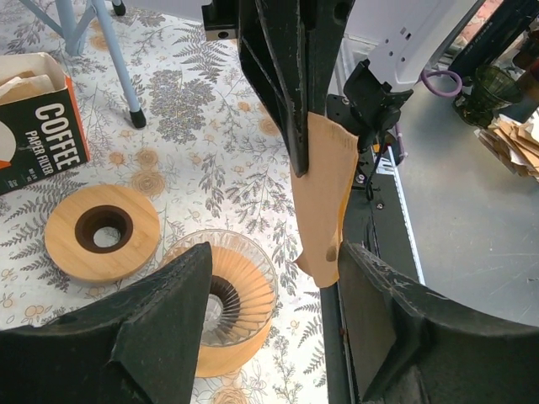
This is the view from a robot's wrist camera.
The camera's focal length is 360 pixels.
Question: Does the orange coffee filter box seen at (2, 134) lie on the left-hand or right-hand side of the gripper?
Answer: The orange coffee filter box seen at (2, 134)? left.

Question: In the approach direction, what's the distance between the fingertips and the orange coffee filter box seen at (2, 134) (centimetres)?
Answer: 20.5 cm more.

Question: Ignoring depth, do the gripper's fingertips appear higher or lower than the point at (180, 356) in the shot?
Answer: The gripper's fingertips are higher in the shot.

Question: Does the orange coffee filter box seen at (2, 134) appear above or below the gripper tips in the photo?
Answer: The orange coffee filter box seen at (2, 134) appears above the gripper tips in the photo.

